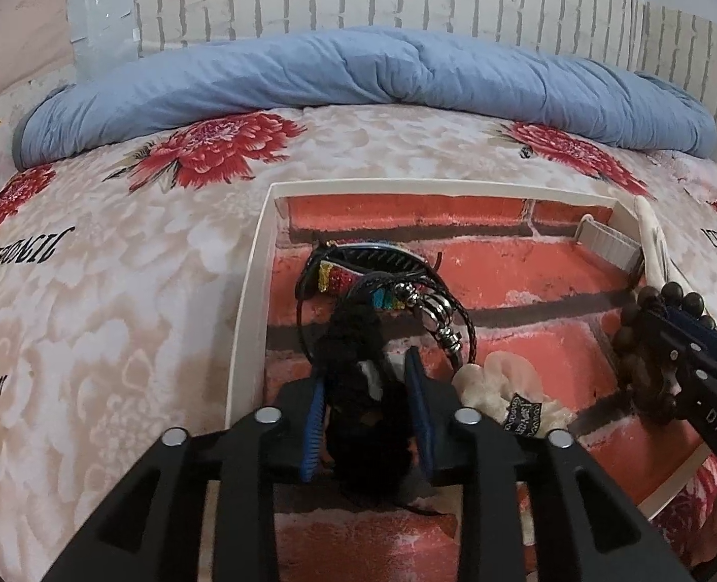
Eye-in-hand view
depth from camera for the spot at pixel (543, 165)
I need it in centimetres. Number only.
33.4
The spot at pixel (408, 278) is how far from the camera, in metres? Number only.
0.147
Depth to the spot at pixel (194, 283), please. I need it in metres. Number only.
0.181
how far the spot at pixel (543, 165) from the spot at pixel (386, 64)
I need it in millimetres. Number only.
302
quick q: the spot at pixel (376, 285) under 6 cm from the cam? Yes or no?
No
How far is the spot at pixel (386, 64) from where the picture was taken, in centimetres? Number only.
42.1
